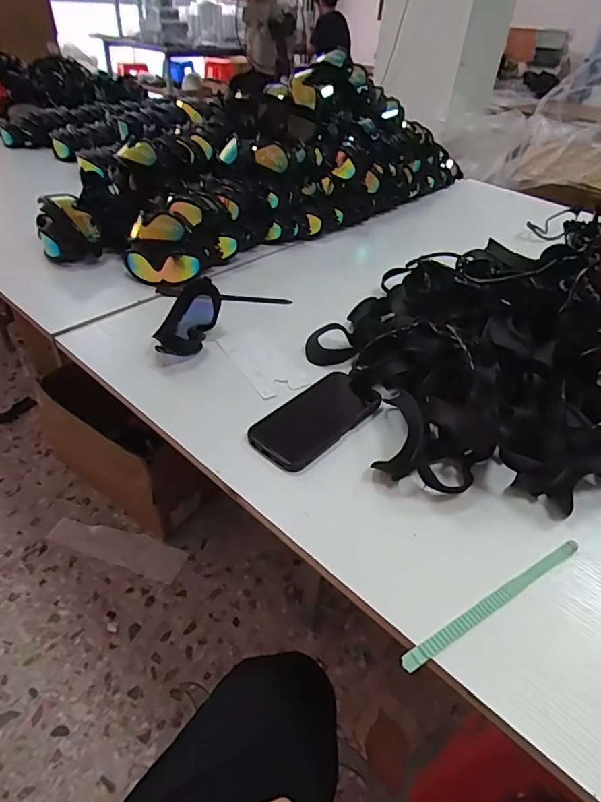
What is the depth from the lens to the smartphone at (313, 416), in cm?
55.8
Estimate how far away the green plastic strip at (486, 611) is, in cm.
40.8
